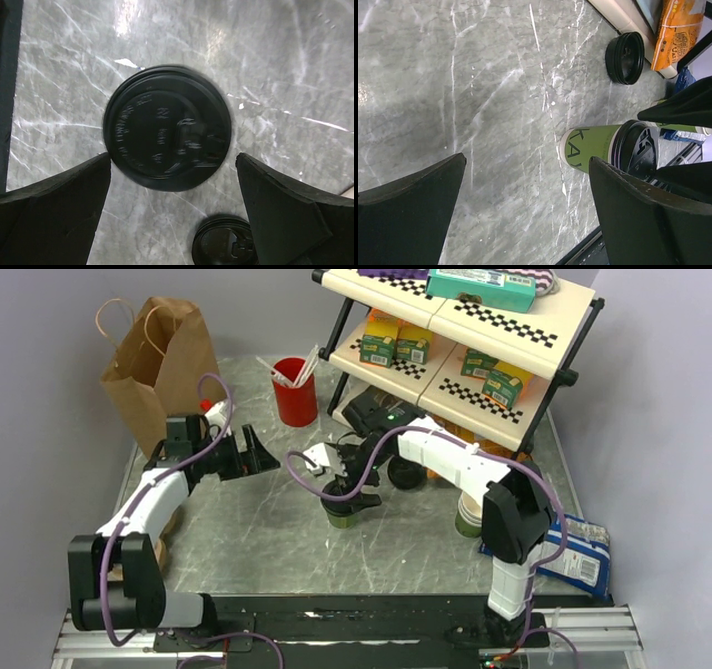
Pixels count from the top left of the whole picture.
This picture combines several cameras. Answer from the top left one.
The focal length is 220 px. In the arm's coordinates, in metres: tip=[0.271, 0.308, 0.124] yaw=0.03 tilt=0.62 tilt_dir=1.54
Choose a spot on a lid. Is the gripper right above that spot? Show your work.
Lid: pixel (167, 129)
Where the gripper would land: (173, 158)
Offset right in the image ≈ -0.003 m
Offset up in the image ≈ 0.022 m
Image right, in the arm's axes = (cos(yaw), sin(yaw)) = (cos(0.03), sin(0.03)) = (1.000, 0.030)
Image up, in the arm's axes = (-sin(yaw), cos(yaw)) = (-0.030, 1.000)
Move = offset right × image right + offset up × image up = -0.003 × (1.000, 0.030) + 0.022 × (-0.030, 1.000) = (-0.004, 0.022) m
Goal = tip + move = (0.271, 0.308) + (-0.004, 0.022) = (0.267, 0.330) m
Distance to move = √((-0.004)² + 0.022²) = 0.022 m
Lined up (within 0.02 m)? 0.022 ≥ 0.02, so no
